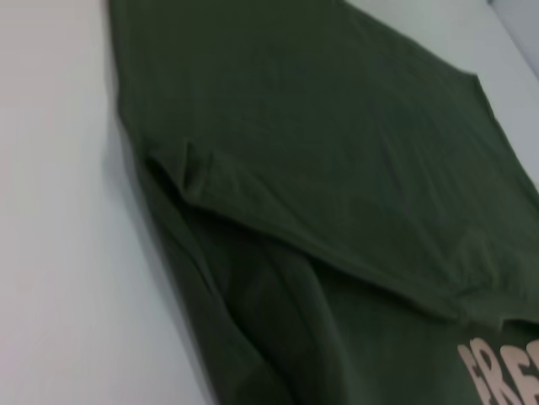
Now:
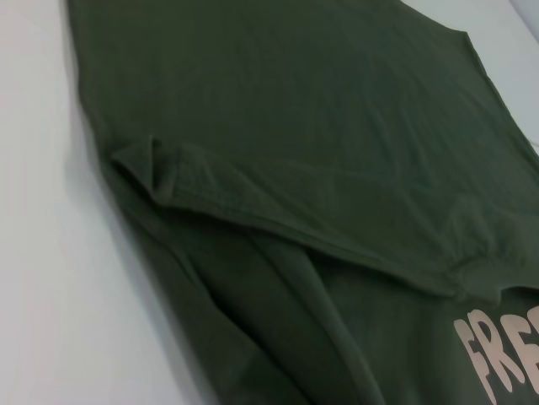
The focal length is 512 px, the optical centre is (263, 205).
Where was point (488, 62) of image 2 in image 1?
[497, 107]
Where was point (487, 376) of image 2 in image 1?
[489, 401]
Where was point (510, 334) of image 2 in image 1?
[509, 365]
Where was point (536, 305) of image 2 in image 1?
[535, 339]
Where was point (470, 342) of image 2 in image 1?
[473, 367]
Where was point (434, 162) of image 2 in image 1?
[442, 194]
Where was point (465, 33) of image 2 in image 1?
[475, 76]
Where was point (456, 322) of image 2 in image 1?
[459, 347]
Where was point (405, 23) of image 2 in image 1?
[419, 63]
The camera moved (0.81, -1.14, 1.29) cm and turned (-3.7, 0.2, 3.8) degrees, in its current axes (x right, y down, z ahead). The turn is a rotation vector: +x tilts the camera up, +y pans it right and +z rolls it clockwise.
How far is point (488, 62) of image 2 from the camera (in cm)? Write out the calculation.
In image 1: (497, 107)
Lens distortion: small
Corrected for the turn = (497, 107) rotated by (3.7, -0.2, -3.8) degrees = (490, 57)
Disparity in y = 57 - 62 = -5 px, too small to triangulate
Estimated depth ~ 67.9 cm
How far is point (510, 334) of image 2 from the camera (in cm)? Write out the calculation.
In image 1: (509, 365)
Lens distortion: small
Corrected for the turn = (509, 365) rotated by (3.7, -0.2, -3.8) degrees = (511, 313)
Disparity in y = 313 - 334 = -21 px
Pixels from centre = 313 - 205 = 108 px
Depth = (focal length * move down - pixels from centre * move ahead) / disparity = (512 * (-1.14) - 108 * 1.29) / (-21) = (-583.68 - 139.32) / (-21) = -723 / (-21) = 34.4 cm
